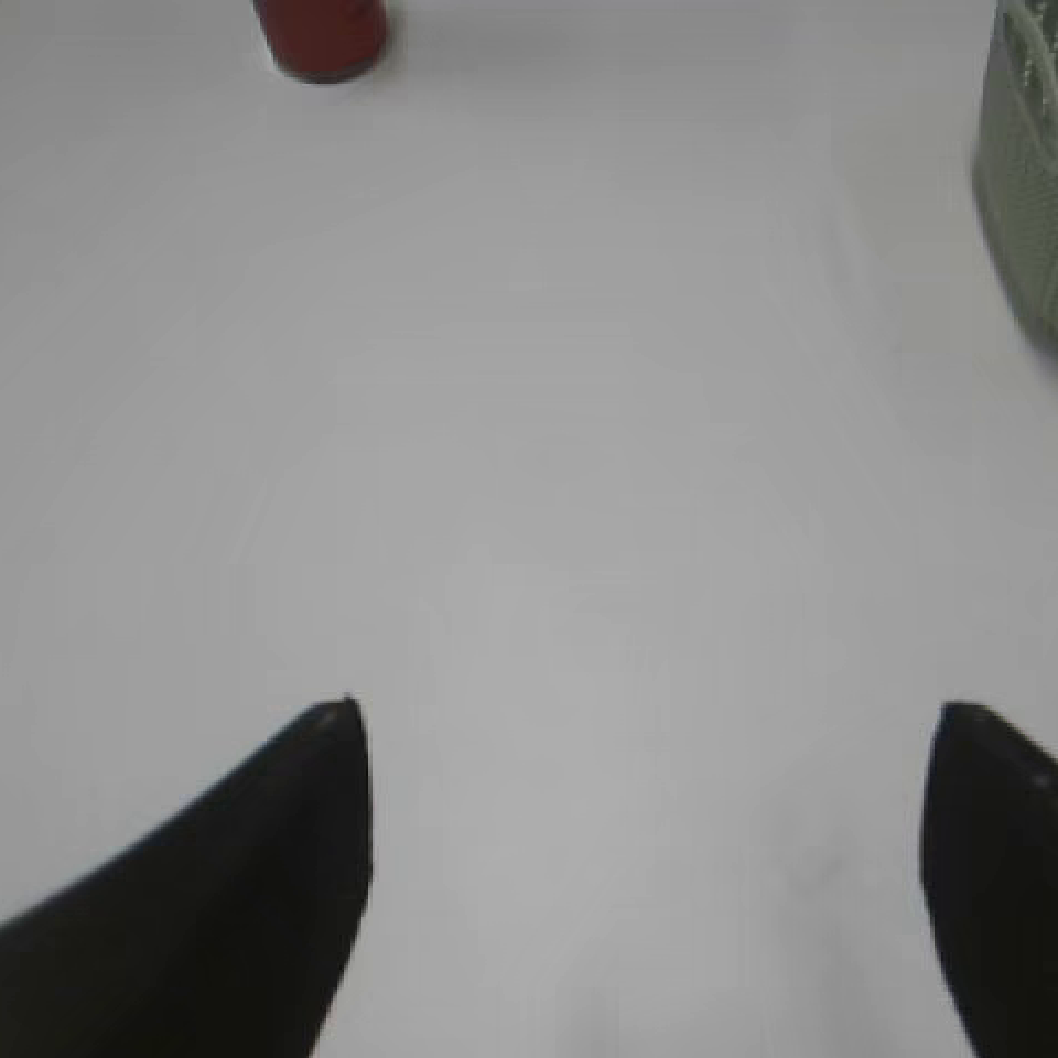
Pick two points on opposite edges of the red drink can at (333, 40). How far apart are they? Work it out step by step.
True size: about 4.8 cm
Opposite edges: (267, 40), (384, 40)
Size in pixels = 384 - 267 = 117 px
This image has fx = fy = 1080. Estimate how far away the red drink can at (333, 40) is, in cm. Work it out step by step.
Depth = focal length * true size / size in pixels = 1080 * 4.8 / 117 = 44.3 cm
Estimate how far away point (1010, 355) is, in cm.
39.5
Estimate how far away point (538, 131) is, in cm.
45.0
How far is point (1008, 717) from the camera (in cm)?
32.7
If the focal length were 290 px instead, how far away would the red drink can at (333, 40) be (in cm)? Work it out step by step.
Depth = focal length * true size / size in pixels = 290 * 4.8 / 117 = 11.9 cm
